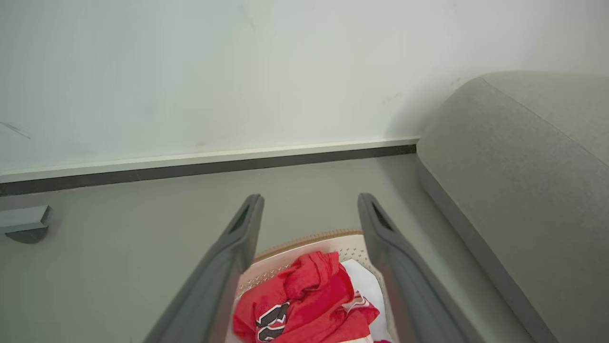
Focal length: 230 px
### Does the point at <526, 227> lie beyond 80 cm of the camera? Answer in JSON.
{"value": false}

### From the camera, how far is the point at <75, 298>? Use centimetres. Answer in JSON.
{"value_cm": 40.0}

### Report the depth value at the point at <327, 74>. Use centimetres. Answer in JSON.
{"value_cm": 52.4}

